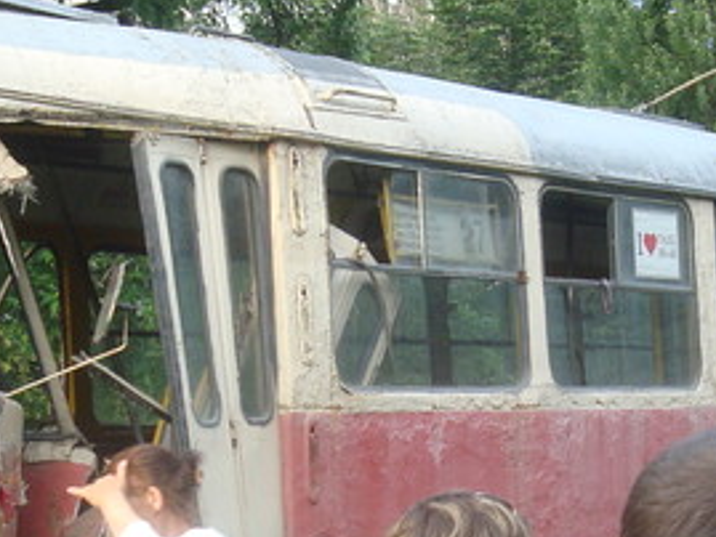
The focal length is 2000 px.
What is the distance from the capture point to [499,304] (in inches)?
323

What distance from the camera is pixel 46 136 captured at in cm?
768

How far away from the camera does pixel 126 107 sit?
22.4 feet

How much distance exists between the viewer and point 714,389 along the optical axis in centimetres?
937

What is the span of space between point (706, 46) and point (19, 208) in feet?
66.3

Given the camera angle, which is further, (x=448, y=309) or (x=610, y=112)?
(x=610, y=112)

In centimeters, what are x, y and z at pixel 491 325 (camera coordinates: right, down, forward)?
(55, 23, 816)

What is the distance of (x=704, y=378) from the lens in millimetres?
9338

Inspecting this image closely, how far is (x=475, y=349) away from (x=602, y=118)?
1.69 m

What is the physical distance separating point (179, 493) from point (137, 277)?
4244 millimetres

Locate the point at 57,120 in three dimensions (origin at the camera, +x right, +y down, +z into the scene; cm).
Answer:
(-99, -49, 668)

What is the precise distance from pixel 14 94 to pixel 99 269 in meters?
2.77

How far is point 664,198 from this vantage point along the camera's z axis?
367 inches

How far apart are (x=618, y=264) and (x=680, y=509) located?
22.1 ft

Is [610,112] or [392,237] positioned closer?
[392,237]

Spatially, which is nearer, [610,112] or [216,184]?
[216,184]

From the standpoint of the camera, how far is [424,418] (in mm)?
7708

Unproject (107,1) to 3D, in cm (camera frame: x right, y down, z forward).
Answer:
(-181, -195, 1473)

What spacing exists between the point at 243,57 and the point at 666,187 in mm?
2665

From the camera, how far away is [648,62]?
2618cm

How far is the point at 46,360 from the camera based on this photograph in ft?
23.2
